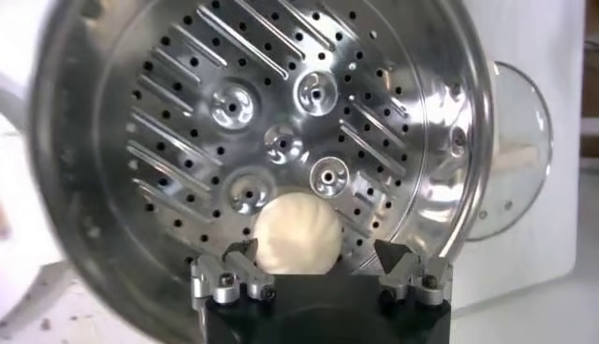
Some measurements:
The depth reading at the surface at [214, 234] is 26.1 cm.
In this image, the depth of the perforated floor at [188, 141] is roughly 24.5 cm.
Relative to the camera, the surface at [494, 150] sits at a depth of 23.7 cm.
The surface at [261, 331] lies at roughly 12.9 cm from the camera.
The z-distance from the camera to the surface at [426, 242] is 26.7 cm.
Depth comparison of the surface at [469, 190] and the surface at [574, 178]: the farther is the surface at [574, 178].
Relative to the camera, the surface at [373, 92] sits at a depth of 27.9 cm.
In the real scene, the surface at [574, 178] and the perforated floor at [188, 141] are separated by 68.5 cm, point to point.
